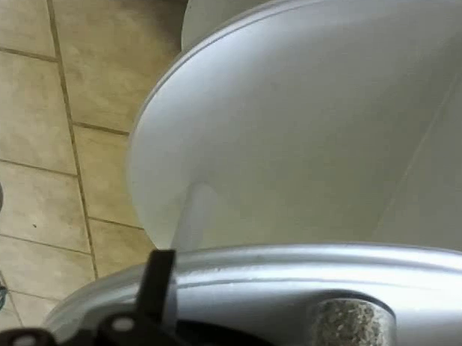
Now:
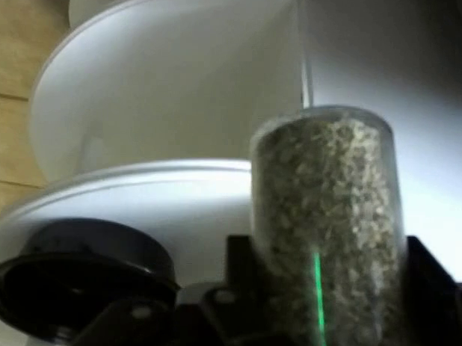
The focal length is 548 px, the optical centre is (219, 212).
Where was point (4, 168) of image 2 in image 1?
[105, 206]
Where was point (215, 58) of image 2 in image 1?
[369, 87]
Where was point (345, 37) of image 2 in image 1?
out of view
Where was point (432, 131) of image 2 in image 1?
out of view
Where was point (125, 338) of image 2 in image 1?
on the gripper
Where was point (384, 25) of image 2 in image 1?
out of view
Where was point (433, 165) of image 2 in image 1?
out of view
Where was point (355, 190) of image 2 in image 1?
out of view
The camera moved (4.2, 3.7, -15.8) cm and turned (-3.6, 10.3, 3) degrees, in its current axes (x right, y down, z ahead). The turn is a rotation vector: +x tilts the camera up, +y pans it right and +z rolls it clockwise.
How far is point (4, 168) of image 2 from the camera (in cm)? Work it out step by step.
Same point in image 1: (105, 206)
Lens distortion: small
With the camera's turn undone = (105, 206) rotated by (3.6, -10.3, -3) degrees = (-4, 179)
Disparity in y = 179 - 168 = 11 px
Pixels from centre = 179 - 212 = -33 px
Depth = (focal length * move down - pixels from centre * move ahead) / disparity = (548 * 3.7 - (-33) * (-15.8)) / 11 = (2027.6 - 521.4) / 11 = 1506.2 / 11 = 136.9 cm
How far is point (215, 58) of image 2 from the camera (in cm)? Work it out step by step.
Same point in image 1: (369, 87)
Lens distortion: small
With the camera's turn undone = (369, 87) rotated by (3.6, -10.3, -3) degrees = (261, 50)
Disparity in x = 261 - 215 = 46 px
Pixels from centre = 261 - 219 = 42 px
Depth = (focal length * move right - pixels from centre * move ahead) / disparity = (548 * 4.2 - 42 * (-15.8)) / 46 = (2301.6 - (-663.6)) / 46 = 2965.2 / 46 = 64.5 cm
